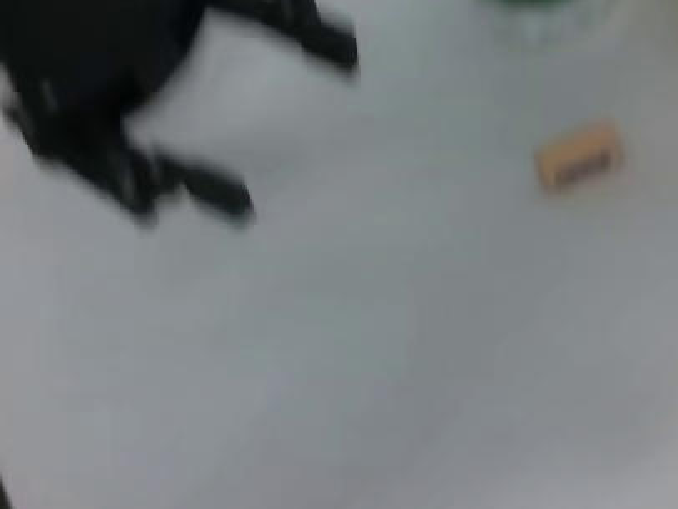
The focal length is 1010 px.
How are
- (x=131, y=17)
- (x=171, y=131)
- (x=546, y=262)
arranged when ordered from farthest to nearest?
(x=171, y=131) > (x=546, y=262) > (x=131, y=17)

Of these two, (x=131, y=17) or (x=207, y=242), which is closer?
(x=131, y=17)

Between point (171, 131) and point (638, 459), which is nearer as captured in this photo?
point (638, 459)

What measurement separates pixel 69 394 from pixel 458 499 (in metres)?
0.155

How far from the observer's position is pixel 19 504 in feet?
1.233

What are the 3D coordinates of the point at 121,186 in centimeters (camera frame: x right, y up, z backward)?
(-6.7, 2.1, -32.0)

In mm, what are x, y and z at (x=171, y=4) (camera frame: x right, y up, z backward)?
(-52, 78, -321)

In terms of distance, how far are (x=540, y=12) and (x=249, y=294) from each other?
0.529 feet

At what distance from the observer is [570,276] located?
36.3 centimetres

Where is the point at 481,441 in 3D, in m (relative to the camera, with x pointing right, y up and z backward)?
(0.049, -0.064, -0.344)

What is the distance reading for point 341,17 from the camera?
0.444 meters

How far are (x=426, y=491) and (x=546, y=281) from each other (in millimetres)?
88

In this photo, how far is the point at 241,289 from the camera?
39.3 centimetres

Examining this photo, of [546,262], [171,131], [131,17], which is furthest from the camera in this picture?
[171,131]

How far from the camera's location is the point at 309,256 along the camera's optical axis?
39.3 cm

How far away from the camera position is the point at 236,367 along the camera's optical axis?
1.243 ft

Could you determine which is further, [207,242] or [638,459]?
[207,242]

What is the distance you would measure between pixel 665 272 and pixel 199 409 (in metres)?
0.176

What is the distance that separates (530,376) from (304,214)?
0.113 meters

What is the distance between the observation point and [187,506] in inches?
14.16

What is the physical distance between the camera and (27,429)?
38.9cm

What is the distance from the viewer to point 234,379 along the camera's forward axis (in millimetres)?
377

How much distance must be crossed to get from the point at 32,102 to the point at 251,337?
0.119 metres
